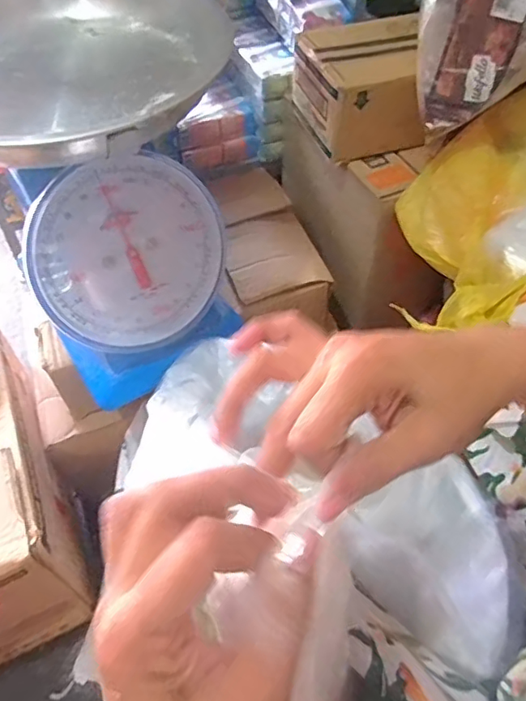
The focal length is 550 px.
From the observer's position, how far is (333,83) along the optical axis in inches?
23.03

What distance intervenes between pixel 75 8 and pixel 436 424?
566 millimetres

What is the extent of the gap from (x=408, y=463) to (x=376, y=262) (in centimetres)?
48.8

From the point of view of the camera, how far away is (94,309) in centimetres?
57.4

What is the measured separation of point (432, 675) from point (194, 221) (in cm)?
46.0

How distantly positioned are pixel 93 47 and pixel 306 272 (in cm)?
36.3

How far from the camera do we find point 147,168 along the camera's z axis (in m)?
0.561

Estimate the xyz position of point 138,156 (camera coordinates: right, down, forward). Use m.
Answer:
(-0.128, -0.202, 0.551)

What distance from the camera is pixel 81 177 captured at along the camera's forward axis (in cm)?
52.5

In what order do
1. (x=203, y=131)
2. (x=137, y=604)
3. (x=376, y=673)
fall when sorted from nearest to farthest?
1. (x=137, y=604)
2. (x=376, y=673)
3. (x=203, y=131)

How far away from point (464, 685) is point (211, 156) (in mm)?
700

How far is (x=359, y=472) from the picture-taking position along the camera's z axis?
0.229 m

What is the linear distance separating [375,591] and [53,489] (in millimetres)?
436

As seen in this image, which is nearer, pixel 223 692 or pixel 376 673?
pixel 223 692

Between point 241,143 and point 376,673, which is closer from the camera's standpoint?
point 376,673

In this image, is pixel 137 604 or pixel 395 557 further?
pixel 395 557

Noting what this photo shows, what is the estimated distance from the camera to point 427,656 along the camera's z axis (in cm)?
42.8

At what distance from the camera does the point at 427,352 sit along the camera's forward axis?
0.769 ft

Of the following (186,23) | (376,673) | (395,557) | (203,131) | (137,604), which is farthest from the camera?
(203,131)

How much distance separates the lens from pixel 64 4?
53.9cm

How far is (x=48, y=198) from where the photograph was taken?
0.522m

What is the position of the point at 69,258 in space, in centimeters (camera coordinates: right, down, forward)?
(-19.6, -9.4, 54.6)

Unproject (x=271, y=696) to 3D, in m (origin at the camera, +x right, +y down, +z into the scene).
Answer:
(0.002, 0.102, 0.175)
